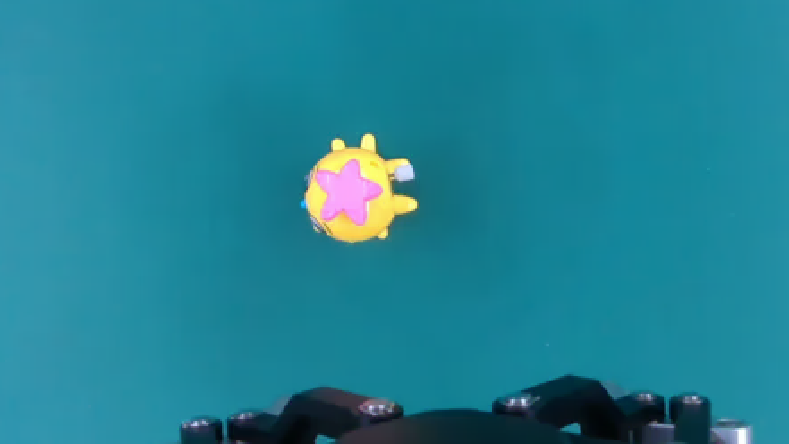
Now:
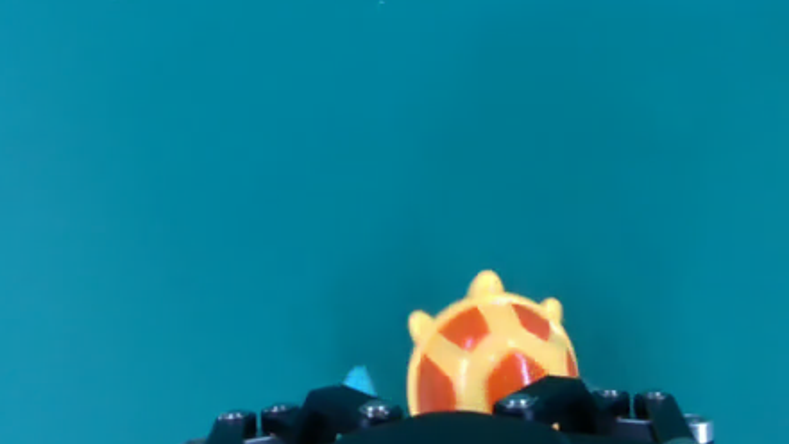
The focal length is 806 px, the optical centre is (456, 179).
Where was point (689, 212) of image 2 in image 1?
[564, 111]
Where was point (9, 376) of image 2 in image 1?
[25, 237]
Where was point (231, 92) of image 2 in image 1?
[192, 3]
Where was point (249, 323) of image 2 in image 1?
[219, 195]
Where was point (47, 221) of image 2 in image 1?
[42, 111]
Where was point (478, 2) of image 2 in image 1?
out of view
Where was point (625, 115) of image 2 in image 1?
[518, 32]
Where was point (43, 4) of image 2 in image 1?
out of view
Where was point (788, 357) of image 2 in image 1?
[628, 220]
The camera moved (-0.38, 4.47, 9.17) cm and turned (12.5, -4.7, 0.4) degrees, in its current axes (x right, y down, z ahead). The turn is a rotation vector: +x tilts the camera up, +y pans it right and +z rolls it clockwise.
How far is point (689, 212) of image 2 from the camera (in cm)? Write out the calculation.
In image 1: (564, 111)
Lens distortion: small
Without the rotation = (564, 111) rotated by (-12.5, 4.7, -0.4) degrees = (633, 287)
Disparity in y = 287 − 212 = 75 px
Pixels from centre = 287 − 179 = 108 px
Depth = (focal length × move down − pixels from centre × move ahead) ÷ disparity = (806 × 4.47 − 108 × 9.17) ÷ 75 = (3602.82 − 990.36) ÷ 75 = 2612.46 ÷ 75 = 34.8 cm
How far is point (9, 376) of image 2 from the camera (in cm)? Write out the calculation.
In image 1: (25, 237)
Lens distortion: small
Without the rotation = (25, 237) rotated by (-12.5, 4.7, -0.4) degrees = (93, 416)
Disparity in x = 93 − 9 = 84 px
Pixels from centre = 93 − 456 = -363 px
Depth = (focal length × move right − pixels from centre × move ahead) ÷ disparity = (806 × (-0.38) − (-363) × 9.17) ÷ 84 = (-306.28 − (-3328.71)) ÷ 84 = 3022.43 ÷ 84 = 36.0 cm
